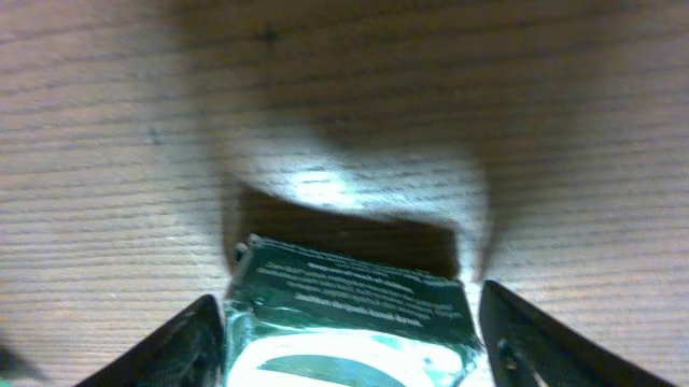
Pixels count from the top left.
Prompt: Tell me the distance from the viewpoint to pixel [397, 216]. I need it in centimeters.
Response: 9.3 centimeters

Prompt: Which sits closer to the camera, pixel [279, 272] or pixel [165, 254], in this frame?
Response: Pixel [279, 272]

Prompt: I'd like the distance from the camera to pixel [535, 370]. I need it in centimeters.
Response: 7.2 centimeters

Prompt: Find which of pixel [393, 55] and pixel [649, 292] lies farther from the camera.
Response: Pixel [649, 292]

